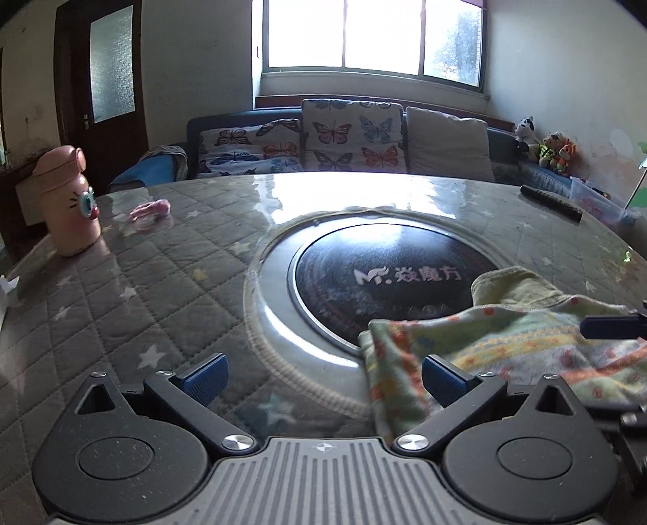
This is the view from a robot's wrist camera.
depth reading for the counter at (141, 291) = 255 mm
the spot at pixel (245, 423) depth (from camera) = 160 mm
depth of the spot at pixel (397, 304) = 257 mm
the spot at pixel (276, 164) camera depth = 1497 mm
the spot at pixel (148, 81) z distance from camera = 1382 mm
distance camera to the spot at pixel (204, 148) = 1525 mm
